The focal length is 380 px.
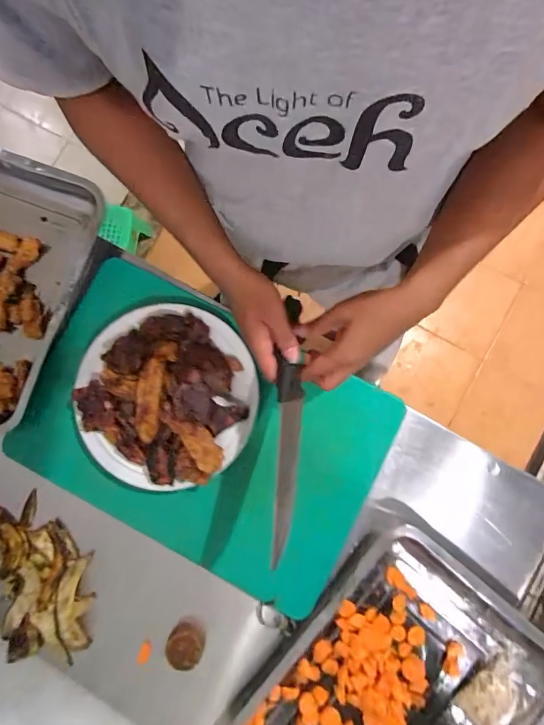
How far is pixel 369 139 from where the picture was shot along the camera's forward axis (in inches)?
8.27

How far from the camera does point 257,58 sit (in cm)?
17.9

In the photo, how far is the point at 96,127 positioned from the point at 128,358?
233 mm

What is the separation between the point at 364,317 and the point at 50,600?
19.01 inches

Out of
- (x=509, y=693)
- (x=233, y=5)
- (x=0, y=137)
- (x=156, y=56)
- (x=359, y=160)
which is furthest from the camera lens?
(x=0, y=137)

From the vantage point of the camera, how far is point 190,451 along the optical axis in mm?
437

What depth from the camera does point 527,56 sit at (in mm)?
171

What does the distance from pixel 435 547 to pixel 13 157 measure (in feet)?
2.331

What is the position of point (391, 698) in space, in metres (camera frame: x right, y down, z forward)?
(0.135, 0.380, 0.433)

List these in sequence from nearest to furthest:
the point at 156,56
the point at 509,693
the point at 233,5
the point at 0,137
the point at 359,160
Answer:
the point at 233,5 < the point at 156,56 < the point at 359,160 < the point at 509,693 < the point at 0,137

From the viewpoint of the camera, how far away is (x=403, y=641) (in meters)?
0.452

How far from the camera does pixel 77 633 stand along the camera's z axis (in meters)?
0.459

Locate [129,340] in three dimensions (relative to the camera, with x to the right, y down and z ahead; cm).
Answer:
(-17.3, -2.6, 46.8)

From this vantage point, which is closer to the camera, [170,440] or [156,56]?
[156,56]

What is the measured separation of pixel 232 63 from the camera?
18.4 cm

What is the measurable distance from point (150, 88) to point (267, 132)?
2.73 inches

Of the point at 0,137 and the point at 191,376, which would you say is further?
the point at 0,137

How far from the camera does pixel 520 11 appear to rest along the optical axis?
15.4 cm

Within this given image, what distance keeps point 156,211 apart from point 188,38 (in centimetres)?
20.3

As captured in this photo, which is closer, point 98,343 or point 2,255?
point 98,343

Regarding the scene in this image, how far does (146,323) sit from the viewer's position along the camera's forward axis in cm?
47.6

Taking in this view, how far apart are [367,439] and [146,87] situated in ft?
1.355

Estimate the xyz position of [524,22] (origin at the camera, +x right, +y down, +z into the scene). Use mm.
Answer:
(103, -139, 157)
